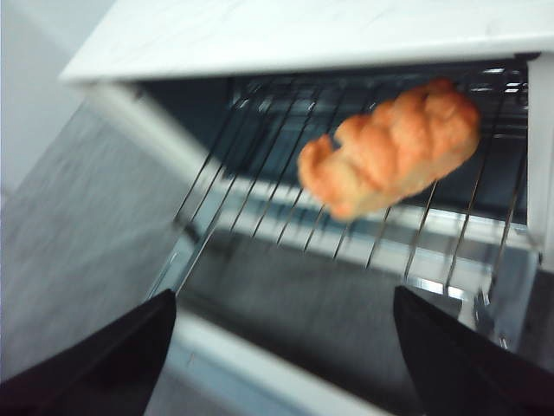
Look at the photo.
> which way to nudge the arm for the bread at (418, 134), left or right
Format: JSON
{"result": "right"}
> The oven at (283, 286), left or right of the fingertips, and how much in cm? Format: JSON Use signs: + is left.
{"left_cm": 0.1}
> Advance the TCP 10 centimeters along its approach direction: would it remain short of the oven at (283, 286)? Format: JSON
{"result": true}
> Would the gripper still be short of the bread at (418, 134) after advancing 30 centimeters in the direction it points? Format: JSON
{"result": false}
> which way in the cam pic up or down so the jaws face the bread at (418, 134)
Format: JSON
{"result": "up"}
